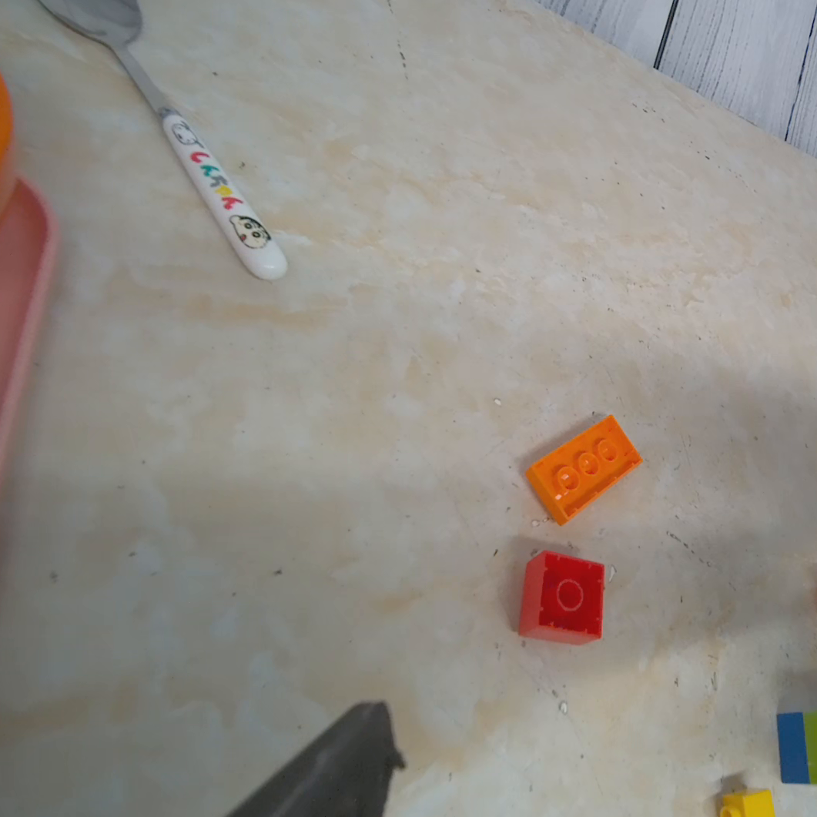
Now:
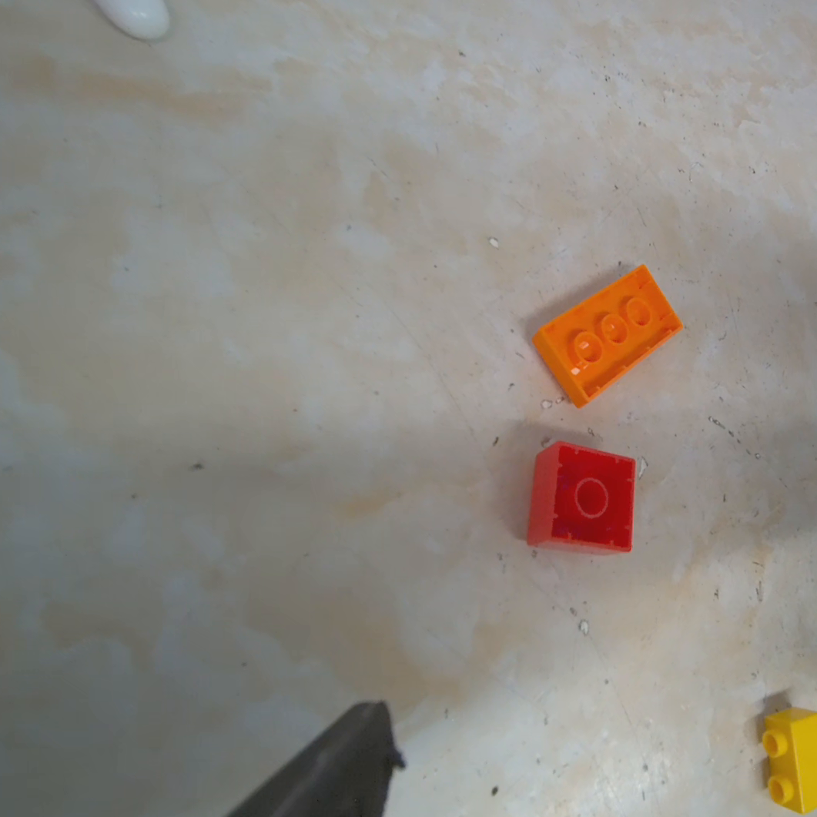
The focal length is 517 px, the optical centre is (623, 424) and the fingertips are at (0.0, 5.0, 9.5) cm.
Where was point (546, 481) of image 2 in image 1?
[534, 582]
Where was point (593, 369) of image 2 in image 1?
[571, 495]
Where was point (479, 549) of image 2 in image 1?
[480, 639]
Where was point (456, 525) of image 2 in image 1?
[463, 619]
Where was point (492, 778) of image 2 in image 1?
out of view
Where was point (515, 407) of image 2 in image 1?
[511, 526]
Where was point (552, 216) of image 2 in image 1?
[541, 381]
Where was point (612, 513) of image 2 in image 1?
[586, 608]
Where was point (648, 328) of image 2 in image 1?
[615, 462]
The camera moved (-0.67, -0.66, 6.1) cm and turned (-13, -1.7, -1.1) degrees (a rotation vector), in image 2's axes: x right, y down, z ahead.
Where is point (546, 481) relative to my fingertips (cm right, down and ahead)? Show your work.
In image 1: (534, 582)
Lens distortion: small, but non-square pixels can throw off triangulation
Depth ~ 17.6 cm
Right of the camera = (x - centre x) * depth / focal length = (546 - 623) * 17.6 / 517 = -2.6 cm
Down from the camera = (y - centre y) * depth / focal length = (481 - 424) * 17.6 / 517 = 1.9 cm
Offset = (right, down, depth) - fingertips = (-2.6, 1.9, 17.6) - (0.0, 5.0, 9.5) = (-2.6, -3.1, 8.1) cm
Would the fingertips close on that exact spot? no
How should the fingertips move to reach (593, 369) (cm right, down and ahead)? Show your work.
In image 1: (571, 495)
Lens distortion: small
Without the rotation = (571, 495) rotated by (13, 1.7, 1.1) degrees = (587, 376)
Parallax in y = 376 - 369 = 7 px, too small to triangulate
Depth ~ 20.3 cm
Right of the camera ~ -1.2 cm
Down from the camera ~ -2.0 cm
Offset = (right, down, depth) - fingertips = (-1.2, -2.0, 20.3) - (0.0, 5.0, 9.5) = (-1.2, -7.0, 10.8) cm
Would the fingertips close on that exact spot? no
